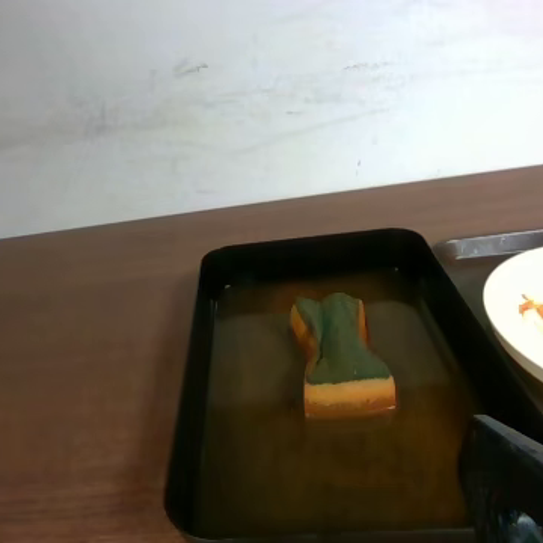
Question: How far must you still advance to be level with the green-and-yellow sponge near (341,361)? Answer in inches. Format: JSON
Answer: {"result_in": 7.4}

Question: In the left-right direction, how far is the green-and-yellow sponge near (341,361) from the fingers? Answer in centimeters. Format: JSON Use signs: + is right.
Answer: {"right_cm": 7.7}

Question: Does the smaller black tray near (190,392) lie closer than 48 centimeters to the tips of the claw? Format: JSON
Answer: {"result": true}

